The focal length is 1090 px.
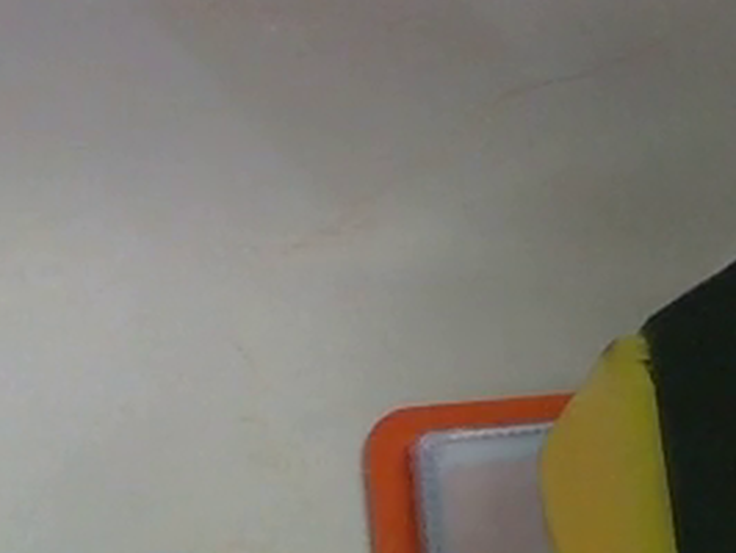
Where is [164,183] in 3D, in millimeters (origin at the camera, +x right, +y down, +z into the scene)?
(-34, -15, 179)

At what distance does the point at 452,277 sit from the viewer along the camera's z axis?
7.40 inches

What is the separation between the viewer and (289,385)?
0.18 m

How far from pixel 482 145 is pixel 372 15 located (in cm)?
3.0

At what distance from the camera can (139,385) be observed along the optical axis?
0.560ft

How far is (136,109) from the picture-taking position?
0.593ft

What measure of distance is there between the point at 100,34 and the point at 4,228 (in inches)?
1.46

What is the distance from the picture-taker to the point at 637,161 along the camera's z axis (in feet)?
0.66

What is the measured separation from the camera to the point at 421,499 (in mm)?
178

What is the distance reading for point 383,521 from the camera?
17.5 cm

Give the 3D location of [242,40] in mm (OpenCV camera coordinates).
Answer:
(-22, -40, 188)

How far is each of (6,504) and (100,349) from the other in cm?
2.8

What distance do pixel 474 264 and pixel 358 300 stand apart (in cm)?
2.1

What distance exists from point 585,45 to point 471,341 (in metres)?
0.06

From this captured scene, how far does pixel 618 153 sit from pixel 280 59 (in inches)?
2.45

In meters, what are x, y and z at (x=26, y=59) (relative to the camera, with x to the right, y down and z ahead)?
(-0.057, -0.036, 0.178)

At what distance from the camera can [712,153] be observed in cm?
20.6

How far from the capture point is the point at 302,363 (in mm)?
178
